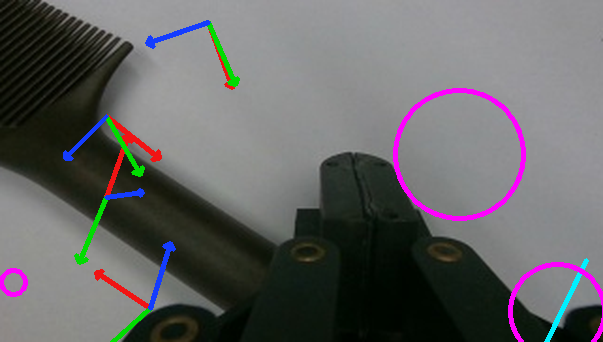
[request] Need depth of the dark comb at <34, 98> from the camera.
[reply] 0.097 m
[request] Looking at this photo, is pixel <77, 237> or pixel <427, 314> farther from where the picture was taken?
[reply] pixel <77, 237>
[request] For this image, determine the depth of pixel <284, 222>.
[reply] 0.109 m
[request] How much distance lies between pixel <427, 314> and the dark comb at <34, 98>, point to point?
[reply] 0.097 m
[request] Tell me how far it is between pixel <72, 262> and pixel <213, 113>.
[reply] 0.054 m
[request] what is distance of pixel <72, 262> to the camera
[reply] 0.107 m
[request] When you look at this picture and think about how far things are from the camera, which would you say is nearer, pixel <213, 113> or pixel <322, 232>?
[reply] pixel <322, 232>
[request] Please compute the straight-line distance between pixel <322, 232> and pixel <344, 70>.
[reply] 0.066 m
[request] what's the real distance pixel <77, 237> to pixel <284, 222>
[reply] 0.054 m
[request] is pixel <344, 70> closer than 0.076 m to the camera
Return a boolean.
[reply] false
